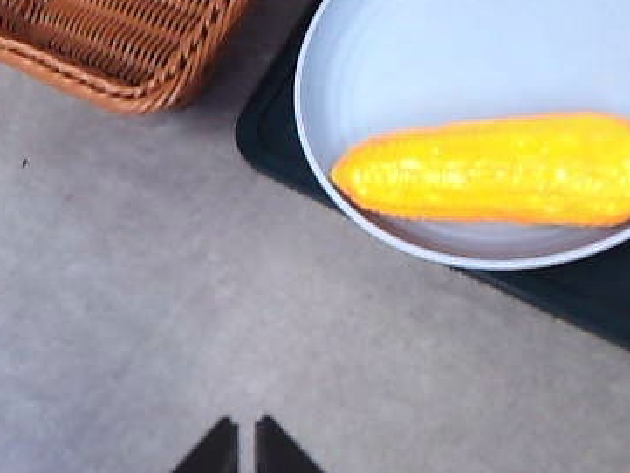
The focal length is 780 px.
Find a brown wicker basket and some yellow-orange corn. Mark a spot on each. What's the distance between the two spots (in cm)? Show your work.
Brown wicker basket: pixel (117, 7), depth ~ 47.5 cm
Yellow-orange corn: pixel (587, 170), depth ~ 31.4 cm
Gap across the image ~ 24.1 cm
Depth gap = 47.5 - 31.4 = 16.1 cm
Distance = sqrt(gap across the image**2 + depth gap**2) = sqrt(24.1**2 + 16.1**2) = 29.0 cm
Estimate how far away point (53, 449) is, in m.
0.400
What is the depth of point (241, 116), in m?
0.432
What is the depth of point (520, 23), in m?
0.395
